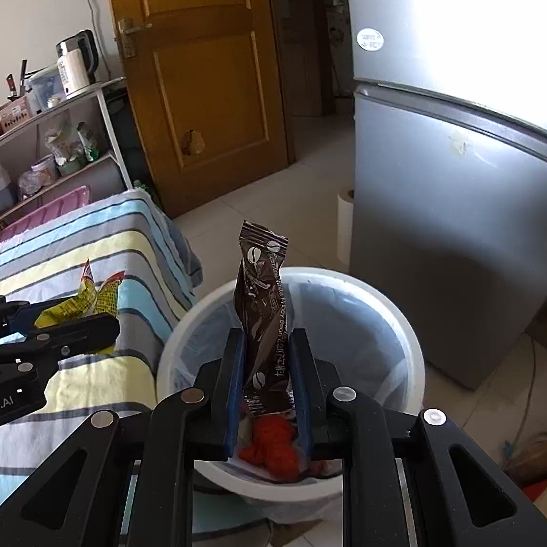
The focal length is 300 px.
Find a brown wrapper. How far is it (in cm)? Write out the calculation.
Pixel: (259, 298)
Edge pixels: (239, 318), (285, 317)
Size in the image = sqrt((285 - 239)^2 + (318 - 317)^2) = 46 px
True size: about 1.9 cm
Distance = focal length * true size / size in the image = 300 * 1.9 / 46 = 12.4 cm
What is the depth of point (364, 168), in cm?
56.4
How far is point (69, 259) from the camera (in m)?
0.34
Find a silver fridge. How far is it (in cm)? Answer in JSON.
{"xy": [457, 175], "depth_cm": 38.8}
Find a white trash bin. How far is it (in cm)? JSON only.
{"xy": [353, 324], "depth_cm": 31.7}
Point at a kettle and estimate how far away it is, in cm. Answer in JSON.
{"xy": [77, 53], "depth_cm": 66.3}
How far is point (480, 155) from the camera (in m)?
0.34
